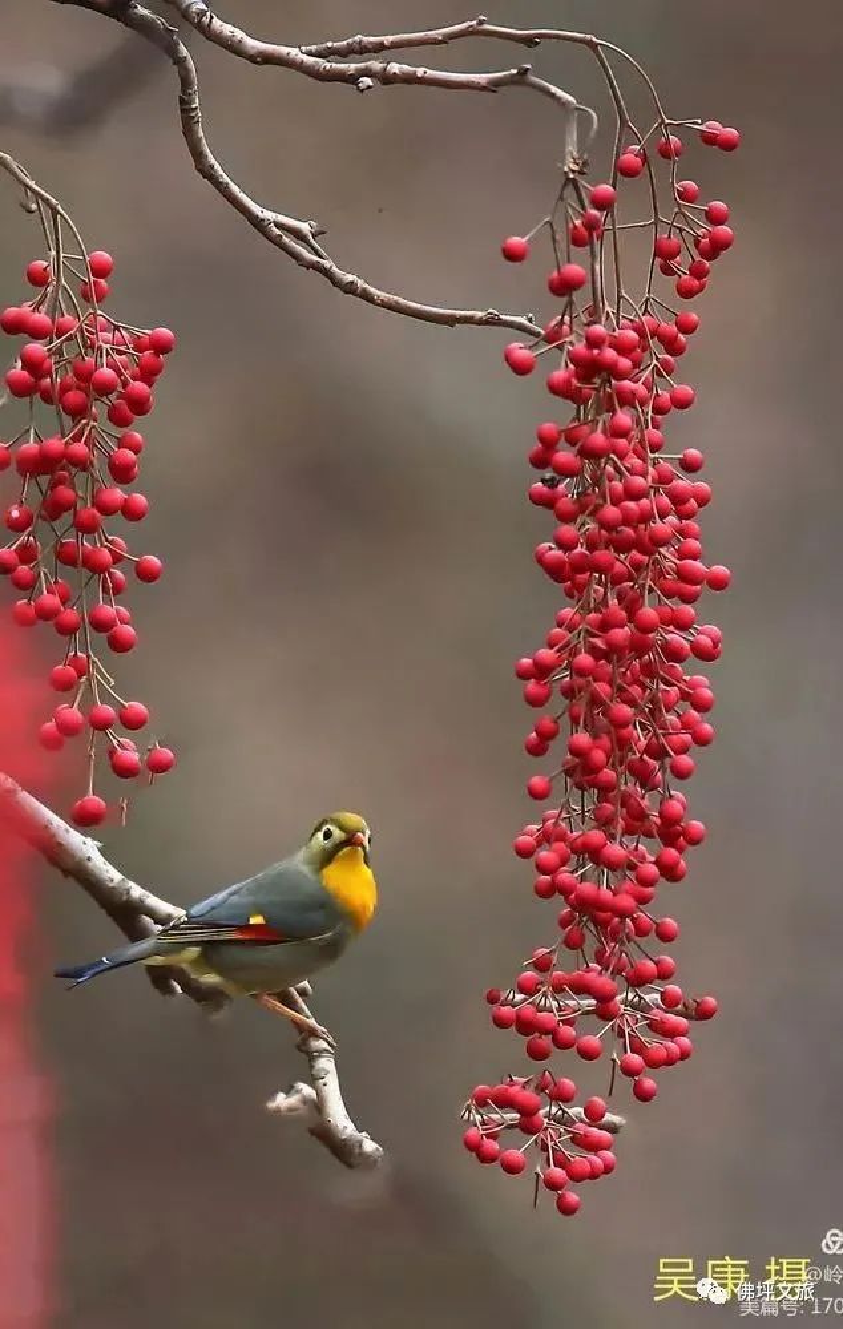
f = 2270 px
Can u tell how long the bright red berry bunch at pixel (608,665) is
369 mm
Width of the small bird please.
65 mm
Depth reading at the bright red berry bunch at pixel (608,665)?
750 mm
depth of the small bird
845 mm
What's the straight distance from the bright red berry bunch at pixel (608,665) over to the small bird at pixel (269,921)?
180 mm
